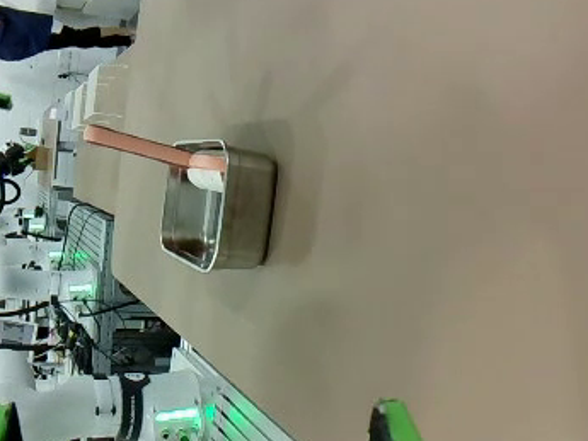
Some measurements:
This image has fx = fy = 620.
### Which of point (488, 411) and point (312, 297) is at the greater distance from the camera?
point (312, 297)

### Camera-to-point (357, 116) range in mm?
478

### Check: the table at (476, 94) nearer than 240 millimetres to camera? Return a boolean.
False

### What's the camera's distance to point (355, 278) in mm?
461

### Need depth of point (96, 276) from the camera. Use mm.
2127

